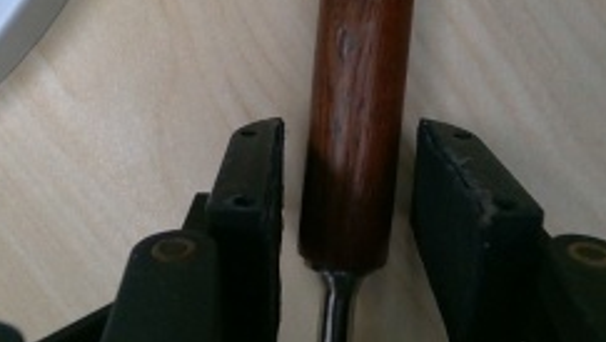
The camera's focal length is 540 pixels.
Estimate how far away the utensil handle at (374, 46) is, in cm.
8.5
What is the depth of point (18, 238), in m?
0.123
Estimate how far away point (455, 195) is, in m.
0.077
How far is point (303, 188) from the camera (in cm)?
10.0
